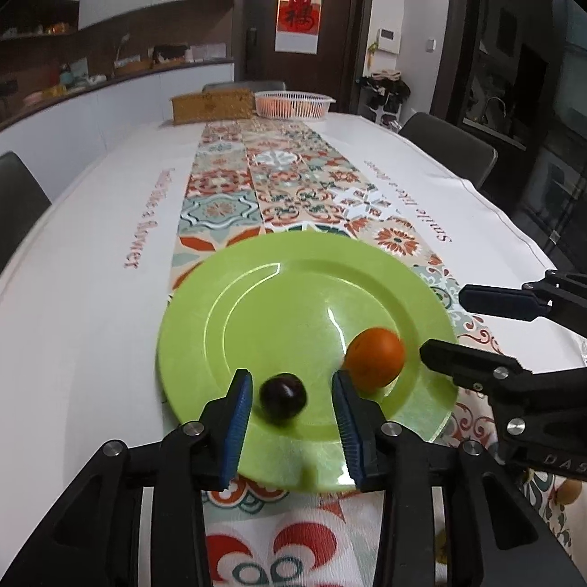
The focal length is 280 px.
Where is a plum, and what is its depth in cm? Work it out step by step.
Pixel: (282, 394)
Opposite edges: (266, 380), (296, 416)
Size in pixels = √((296 − 266)² + (416 − 380)²) = 47 px
True size ≈ 2.6 cm
Depth = focal length × true size ÷ size in pixels = 280 × 2.6 ÷ 47 = 15.5 cm
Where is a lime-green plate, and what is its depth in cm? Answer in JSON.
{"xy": [277, 289], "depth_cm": 22.7}
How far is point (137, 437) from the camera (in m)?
0.145
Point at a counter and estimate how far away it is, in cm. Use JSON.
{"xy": [69, 289], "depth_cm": 22.3}
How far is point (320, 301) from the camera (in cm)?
22.3
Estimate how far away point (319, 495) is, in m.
0.133
